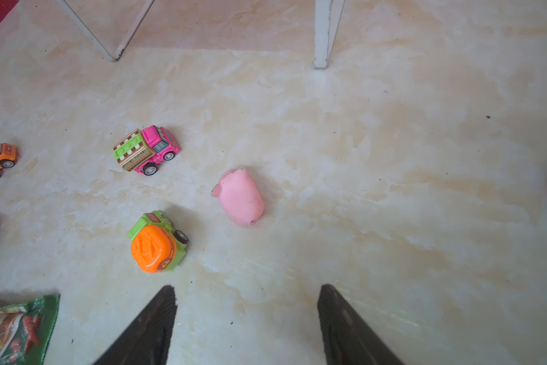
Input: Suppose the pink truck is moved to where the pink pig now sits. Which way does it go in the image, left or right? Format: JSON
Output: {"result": "right"}
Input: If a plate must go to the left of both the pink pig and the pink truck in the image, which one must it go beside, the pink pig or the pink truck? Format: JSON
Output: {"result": "the pink truck"}
